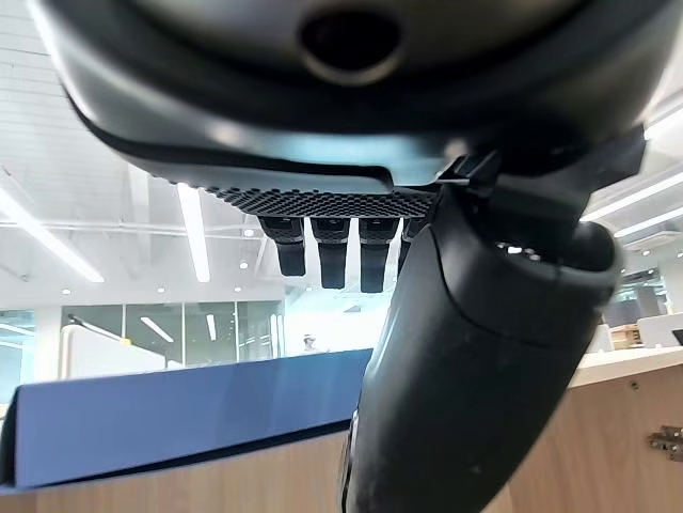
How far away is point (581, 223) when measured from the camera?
0.212 ft

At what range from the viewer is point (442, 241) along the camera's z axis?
0.066m

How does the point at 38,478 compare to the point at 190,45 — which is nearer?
the point at 190,45

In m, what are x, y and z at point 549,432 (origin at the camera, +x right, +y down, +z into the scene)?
(0.355, 0.300, 0.593)

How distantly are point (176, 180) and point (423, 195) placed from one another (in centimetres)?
5.6

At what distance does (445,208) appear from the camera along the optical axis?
6.6 cm

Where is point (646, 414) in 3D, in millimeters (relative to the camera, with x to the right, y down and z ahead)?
(424, 213, 468)

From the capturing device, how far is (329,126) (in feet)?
0.182

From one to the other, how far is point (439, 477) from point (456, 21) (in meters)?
0.084

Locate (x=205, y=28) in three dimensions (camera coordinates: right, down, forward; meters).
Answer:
(-0.022, -0.035, 0.047)

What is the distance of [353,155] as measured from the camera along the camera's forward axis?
6.0 cm

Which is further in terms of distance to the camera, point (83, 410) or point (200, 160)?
point (83, 410)

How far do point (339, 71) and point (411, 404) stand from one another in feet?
0.229

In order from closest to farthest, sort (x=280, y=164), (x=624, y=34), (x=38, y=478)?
(x=624, y=34), (x=280, y=164), (x=38, y=478)

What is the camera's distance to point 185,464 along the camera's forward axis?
16.3 centimetres

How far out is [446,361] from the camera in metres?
0.069

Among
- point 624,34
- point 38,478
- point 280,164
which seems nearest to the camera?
point 624,34

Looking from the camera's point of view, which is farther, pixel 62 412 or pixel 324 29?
pixel 62 412

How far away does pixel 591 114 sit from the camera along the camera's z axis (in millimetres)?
52

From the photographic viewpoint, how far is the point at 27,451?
0.473 feet

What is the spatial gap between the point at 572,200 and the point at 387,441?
2.70 inches

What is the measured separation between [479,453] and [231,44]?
0.279 ft

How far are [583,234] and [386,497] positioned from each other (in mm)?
76
